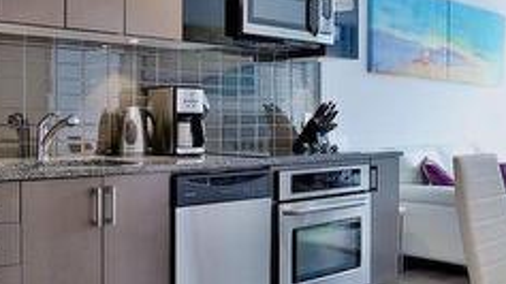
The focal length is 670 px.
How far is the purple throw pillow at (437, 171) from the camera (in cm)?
480.5
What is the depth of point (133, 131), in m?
3.13
